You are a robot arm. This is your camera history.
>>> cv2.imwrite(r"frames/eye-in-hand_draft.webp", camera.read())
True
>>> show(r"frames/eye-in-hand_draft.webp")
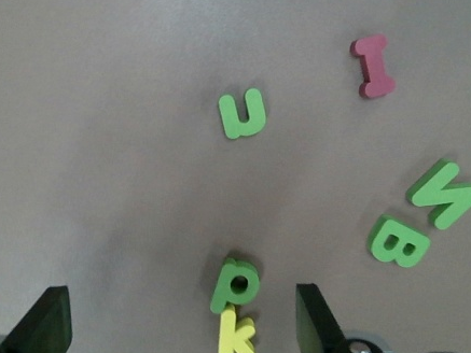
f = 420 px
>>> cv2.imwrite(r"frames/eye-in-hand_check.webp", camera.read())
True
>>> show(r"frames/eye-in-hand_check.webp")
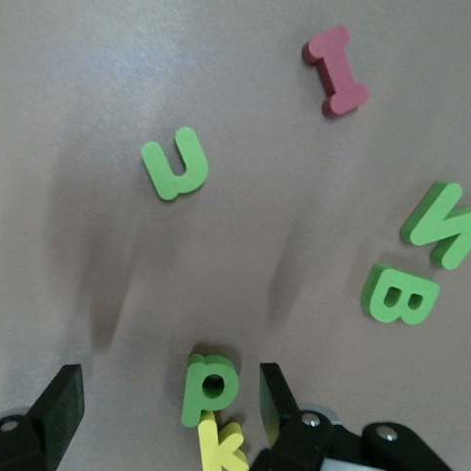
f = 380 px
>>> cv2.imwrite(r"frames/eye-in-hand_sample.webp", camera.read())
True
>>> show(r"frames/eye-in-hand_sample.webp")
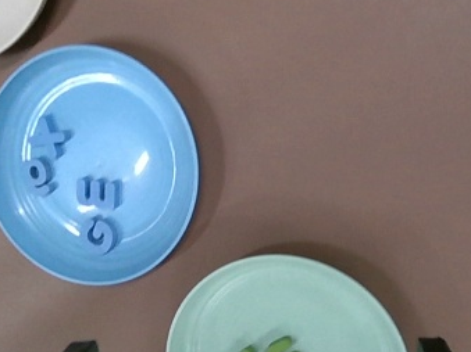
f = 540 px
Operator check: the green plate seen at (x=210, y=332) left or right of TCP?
left
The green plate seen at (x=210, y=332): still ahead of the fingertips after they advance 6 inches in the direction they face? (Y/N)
Y
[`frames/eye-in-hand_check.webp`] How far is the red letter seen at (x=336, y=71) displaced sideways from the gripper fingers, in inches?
right by 2.6 inches
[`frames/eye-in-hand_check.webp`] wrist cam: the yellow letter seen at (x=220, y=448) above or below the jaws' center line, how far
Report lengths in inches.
down by 1.6 inches
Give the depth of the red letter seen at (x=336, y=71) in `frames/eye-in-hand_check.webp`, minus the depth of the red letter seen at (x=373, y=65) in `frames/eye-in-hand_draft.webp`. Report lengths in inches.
-2.8 inches
